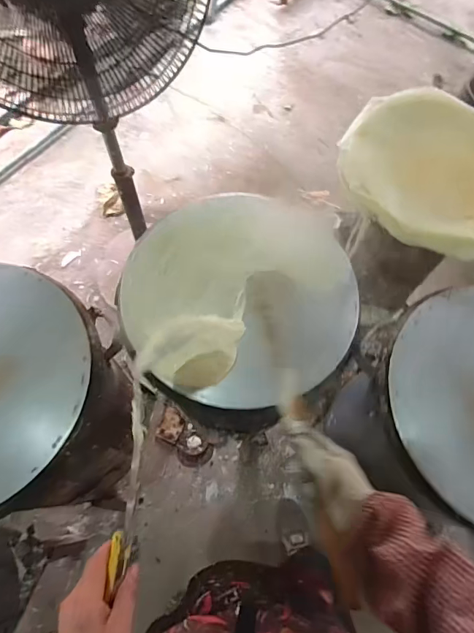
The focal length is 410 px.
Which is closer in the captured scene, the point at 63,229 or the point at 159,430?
the point at 159,430

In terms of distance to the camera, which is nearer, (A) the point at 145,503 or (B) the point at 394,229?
(B) the point at 394,229

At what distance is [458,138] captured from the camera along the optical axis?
763mm

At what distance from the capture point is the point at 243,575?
30.66 inches

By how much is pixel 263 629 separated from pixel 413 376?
0.404 metres

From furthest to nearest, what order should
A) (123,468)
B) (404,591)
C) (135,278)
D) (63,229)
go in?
(63,229) > (123,468) > (135,278) > (404,591)

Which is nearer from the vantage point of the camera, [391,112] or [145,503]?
[391,112]

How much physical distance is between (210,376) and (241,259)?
0.206 metres

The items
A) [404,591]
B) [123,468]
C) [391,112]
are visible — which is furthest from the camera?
[123,468]

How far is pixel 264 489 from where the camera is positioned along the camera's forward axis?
1339 millimetres

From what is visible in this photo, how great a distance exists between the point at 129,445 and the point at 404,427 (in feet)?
2.019

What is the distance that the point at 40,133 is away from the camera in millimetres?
1925

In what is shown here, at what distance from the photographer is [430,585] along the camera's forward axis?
0.383 m

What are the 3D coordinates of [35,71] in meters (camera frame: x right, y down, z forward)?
(-0.377, -0.460, 0.774)

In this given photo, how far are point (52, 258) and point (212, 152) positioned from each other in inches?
33.54

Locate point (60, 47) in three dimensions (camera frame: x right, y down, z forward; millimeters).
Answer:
(-329, -503, 771)

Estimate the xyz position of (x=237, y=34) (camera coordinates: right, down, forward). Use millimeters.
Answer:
(4, -1629, 2354)

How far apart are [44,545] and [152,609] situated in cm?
40.7

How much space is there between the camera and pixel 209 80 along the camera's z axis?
214.5 cm

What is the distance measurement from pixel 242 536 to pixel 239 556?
0.055 metres

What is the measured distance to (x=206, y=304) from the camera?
66.2cm

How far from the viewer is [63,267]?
5.354 feet

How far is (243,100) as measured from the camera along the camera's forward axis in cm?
202.2
